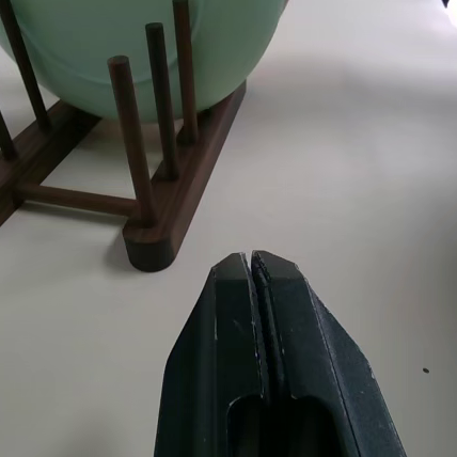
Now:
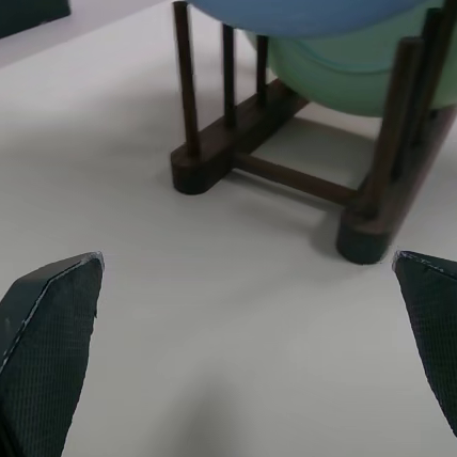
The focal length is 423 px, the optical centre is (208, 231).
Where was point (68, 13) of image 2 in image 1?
out of view
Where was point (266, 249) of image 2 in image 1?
[60, 279]
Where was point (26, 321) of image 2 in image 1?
on the gripper
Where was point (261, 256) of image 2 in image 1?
[55, 288]
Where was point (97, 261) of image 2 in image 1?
on the gripper
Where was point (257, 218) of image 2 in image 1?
[51, 248]
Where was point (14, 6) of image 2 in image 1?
out of view
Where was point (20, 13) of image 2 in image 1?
out of view
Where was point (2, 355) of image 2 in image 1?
on the gripper
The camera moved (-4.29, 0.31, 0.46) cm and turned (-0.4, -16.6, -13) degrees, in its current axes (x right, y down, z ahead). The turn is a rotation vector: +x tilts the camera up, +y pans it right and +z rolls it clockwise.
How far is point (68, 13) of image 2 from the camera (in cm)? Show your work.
Same point in image 1: out of view, so can't triangulate
Depth by eye ≈ 55.7 cm
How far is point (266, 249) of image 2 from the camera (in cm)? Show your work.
Same point in image 1: (60, 279)
Lens distortion: small
Without the rotation = (60, 279) rotated by (0.4, 16.6, 13) degrees = (181, 254)
Shift in x = 181 - 266 = -85 px
Pixels from centre = 181 - 208 = -27 px
Depth = (focal length × move right - pixels from centre × move ahead) / shift = (423 × (-4.29) - (-27) × 0.46) / (-85) = (-1814.67 - (-12.42)) / (-85) = -1802.25 / (-85) = 21.2 cm
